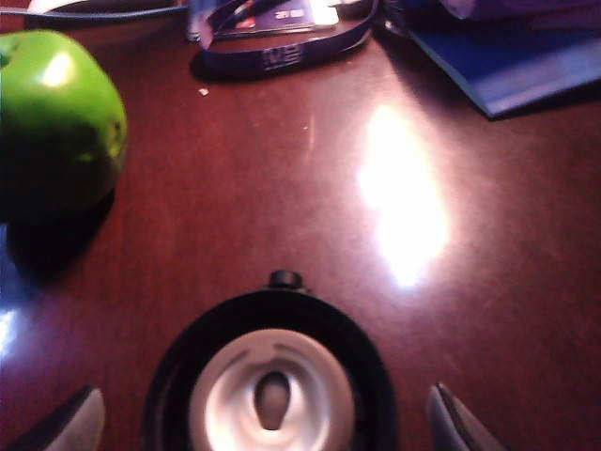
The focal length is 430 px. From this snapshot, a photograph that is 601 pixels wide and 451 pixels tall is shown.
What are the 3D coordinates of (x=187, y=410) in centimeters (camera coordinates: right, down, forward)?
(-3.0, 4.7, 10.8)

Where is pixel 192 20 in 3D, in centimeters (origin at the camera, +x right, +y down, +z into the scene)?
(-8.2, -14.8, 31.1)

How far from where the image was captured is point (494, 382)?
14.6cm

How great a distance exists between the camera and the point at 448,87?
254mm

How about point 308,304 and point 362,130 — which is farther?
point 362,130

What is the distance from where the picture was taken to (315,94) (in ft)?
0.839

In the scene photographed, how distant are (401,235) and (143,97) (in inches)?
6.99

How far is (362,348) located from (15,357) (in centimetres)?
13.1

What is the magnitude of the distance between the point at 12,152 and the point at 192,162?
8.4cm

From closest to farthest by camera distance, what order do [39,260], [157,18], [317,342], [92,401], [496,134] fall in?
[92,401] < [317,342] < [39,260] < [496,134] < [157,18]

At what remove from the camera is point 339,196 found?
0.666ft

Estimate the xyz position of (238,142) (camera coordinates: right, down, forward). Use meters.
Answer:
(-0.037, -0.044, 0.230)

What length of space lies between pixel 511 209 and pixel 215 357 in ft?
0.486

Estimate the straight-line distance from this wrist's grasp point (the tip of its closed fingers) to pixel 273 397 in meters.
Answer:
0.015

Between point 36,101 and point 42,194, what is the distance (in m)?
0.035

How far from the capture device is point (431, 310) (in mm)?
164

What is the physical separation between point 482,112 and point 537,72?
0.043 m

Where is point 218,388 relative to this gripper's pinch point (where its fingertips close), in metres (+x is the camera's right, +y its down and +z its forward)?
(-0.013, 0.004, 0.013)

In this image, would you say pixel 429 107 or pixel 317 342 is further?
pixel 429 107

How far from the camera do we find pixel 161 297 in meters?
0.171

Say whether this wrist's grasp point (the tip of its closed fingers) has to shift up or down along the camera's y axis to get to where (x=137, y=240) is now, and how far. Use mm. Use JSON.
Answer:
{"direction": "up", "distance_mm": 30}

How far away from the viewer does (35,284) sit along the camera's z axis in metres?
0.177

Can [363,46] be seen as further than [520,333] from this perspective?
Yes

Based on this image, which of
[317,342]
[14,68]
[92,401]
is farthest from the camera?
[14,68]

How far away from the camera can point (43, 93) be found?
5.95 inches

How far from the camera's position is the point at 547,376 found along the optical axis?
0.147 m

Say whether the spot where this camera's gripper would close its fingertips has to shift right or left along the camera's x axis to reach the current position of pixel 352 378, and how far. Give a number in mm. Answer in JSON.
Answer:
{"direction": "right", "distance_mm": 21}
